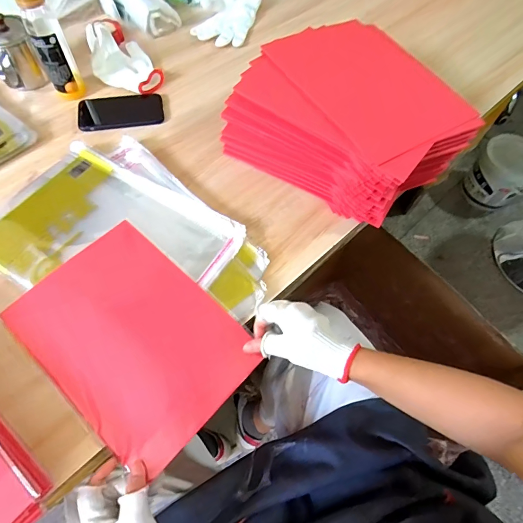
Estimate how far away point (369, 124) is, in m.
0.542
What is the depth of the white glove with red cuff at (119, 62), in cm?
72.3
